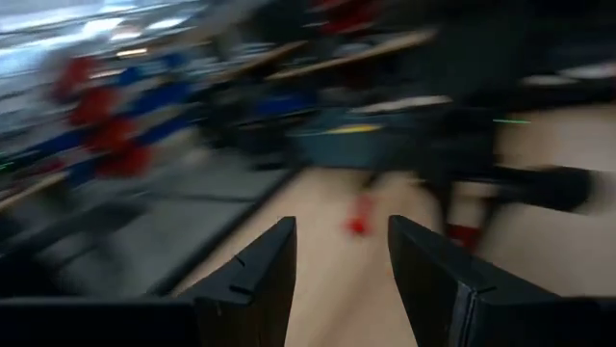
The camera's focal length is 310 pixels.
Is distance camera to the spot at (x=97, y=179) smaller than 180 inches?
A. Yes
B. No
A
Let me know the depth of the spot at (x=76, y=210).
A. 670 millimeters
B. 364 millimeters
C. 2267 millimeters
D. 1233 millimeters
C
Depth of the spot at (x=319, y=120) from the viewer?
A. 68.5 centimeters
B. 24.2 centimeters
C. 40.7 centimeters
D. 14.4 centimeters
A
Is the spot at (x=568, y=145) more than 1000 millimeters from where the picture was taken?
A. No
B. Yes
A
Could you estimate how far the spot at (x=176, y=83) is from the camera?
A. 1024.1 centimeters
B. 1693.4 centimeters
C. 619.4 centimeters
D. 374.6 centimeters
D
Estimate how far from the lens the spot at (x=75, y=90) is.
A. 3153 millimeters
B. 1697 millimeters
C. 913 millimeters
A
